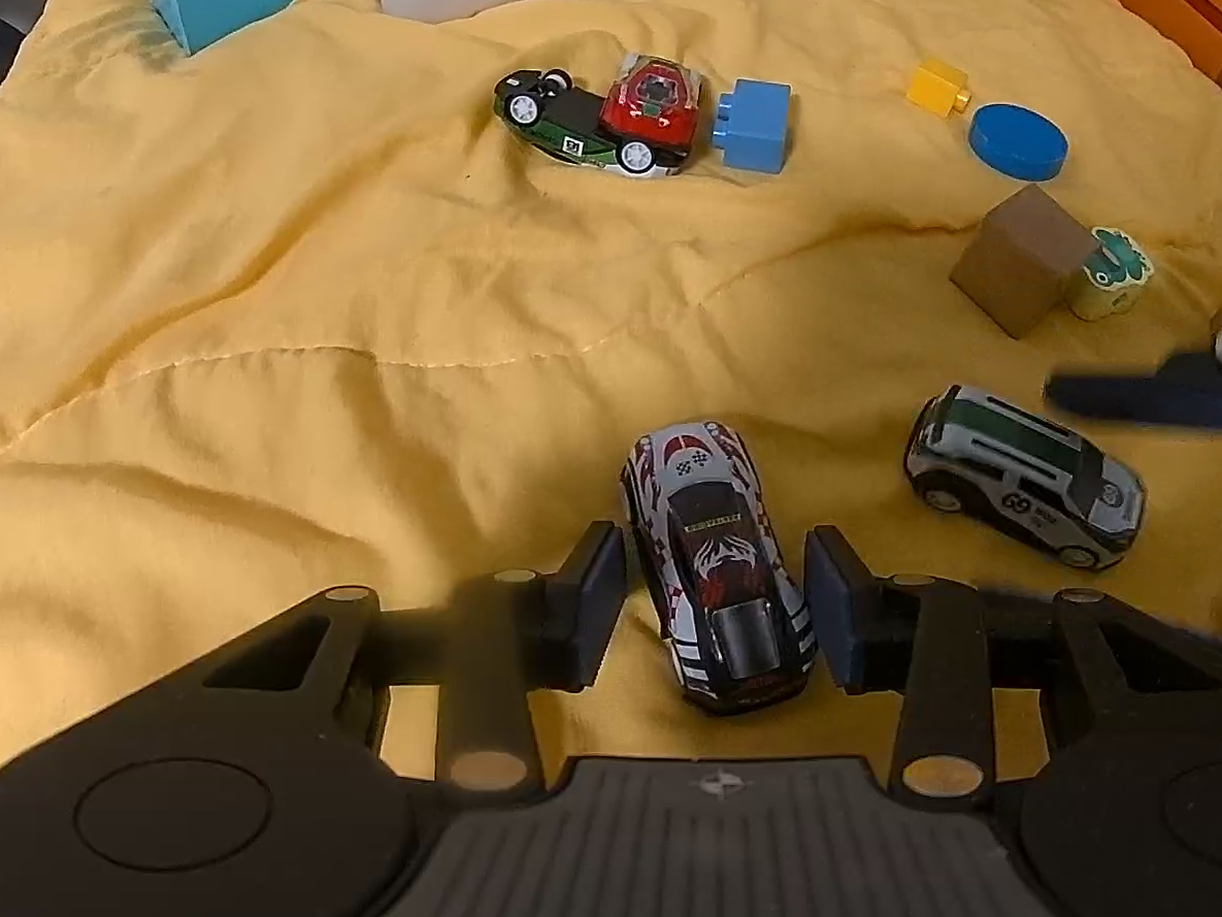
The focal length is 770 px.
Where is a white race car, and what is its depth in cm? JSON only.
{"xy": [715, 572], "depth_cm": 14.1}
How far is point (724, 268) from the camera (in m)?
0.213
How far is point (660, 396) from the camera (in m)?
0.187
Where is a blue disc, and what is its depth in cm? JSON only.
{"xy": [1019, 141], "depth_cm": 26.2}
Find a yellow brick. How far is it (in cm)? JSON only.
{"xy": [938, 88], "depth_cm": 27.2}
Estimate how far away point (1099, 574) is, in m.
0.169
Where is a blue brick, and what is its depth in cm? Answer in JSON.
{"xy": [756, 126], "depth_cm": 23.7}
